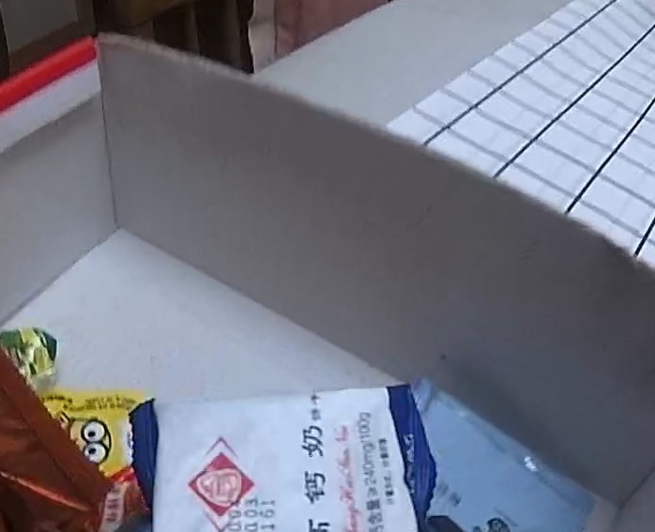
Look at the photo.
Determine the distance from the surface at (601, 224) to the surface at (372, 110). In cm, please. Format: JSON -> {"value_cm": 16.5}
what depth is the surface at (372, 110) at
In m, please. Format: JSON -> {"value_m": 0.458}
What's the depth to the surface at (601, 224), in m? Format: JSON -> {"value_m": 0.396}
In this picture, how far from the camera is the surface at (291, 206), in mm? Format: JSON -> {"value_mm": 279}
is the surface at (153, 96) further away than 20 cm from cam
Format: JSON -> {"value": true}
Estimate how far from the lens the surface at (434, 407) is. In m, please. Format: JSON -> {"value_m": 0.257}
